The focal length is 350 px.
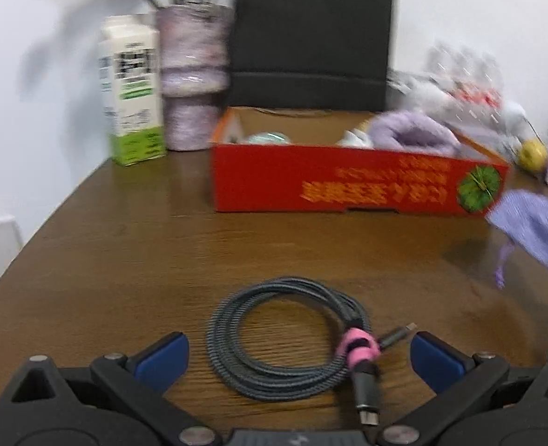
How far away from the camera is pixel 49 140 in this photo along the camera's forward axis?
0.626 metres

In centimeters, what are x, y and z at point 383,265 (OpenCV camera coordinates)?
(8.9, 3.4, 27.3)

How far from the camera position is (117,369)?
8.5 cm

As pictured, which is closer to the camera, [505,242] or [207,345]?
[207,345]

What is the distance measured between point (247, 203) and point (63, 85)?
0.541 metres

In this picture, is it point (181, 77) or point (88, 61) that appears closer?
point (181, 77)

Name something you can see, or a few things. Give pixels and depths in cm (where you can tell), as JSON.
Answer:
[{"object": "coiled grey cable", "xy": [283, 339]}, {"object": "box", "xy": [348, 183], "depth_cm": 33.9}]

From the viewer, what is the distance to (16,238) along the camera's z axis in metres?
0.711

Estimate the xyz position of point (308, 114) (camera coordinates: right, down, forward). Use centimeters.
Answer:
(5.2, -17.1, 52.6)

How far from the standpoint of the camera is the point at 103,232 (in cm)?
32.1

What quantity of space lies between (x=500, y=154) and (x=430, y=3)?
1.214ft

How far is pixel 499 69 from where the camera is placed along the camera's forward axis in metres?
0.622

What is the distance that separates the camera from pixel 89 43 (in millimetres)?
549

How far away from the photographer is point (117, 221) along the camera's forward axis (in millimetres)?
341

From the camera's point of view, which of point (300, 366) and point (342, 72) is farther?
point (342, 72)

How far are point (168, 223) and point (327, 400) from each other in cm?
23.8

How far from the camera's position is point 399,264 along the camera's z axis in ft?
0.895

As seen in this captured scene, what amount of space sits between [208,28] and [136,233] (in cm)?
34.2
